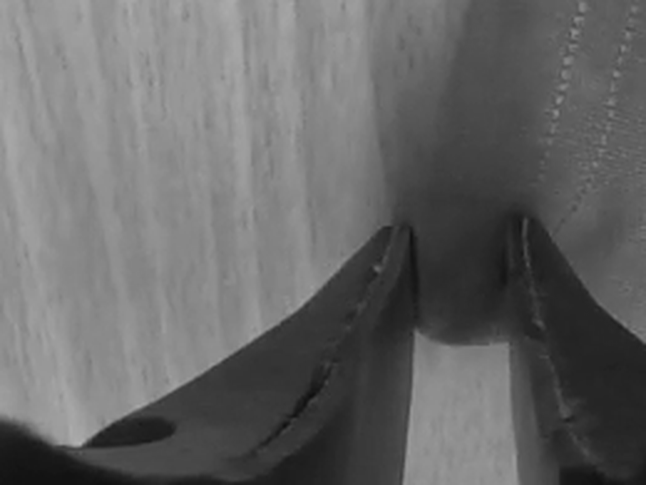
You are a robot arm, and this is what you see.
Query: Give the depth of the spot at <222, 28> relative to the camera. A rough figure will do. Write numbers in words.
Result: fourteen centimetres
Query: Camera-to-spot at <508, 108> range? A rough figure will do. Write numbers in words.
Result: fourteen centimetres
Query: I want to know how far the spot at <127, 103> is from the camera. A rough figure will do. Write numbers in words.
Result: fifteen centimetres
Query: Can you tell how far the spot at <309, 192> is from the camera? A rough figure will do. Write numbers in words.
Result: fifteen centimetres
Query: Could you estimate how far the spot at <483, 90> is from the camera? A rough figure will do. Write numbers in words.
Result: fourteen centimetres
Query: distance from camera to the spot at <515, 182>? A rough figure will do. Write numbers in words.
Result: fourteen centimetres
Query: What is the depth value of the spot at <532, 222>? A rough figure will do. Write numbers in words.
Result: fourteen centimetres
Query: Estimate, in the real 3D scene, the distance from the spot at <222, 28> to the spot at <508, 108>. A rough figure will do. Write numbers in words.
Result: four centimetres
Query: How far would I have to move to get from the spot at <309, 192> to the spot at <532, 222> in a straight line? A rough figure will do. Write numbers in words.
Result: three centimetres
